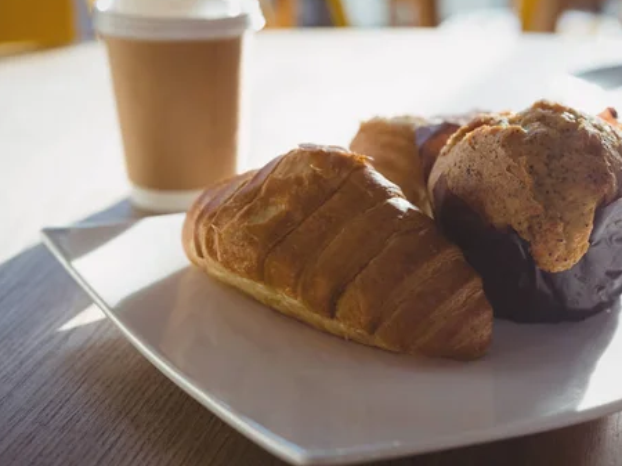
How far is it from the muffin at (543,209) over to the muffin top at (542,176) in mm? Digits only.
14
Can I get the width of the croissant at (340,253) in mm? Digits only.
64
